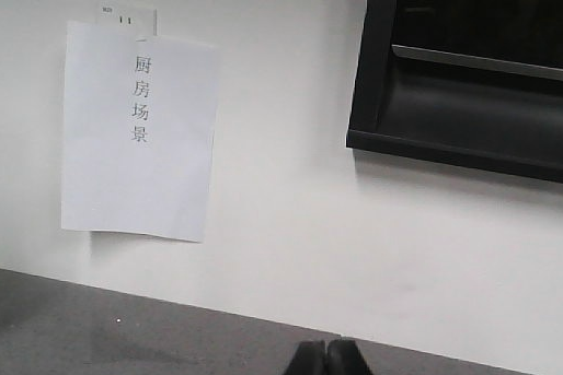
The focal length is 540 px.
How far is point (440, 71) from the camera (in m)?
0.689
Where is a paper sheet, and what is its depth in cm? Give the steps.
Location: (139, 95)
Edges: (128, 231), (144, 39)
Apparent span = sqrt((144 - 128)**2 + (231 - 39)**2) = 193 px
Physical span ~ 28.1 cm
Distance = focal length * physical span / apparent span = 540 * 28.1 / 193 = 78.6 cm
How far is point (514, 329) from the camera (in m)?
0.822
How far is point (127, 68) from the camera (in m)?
0.750
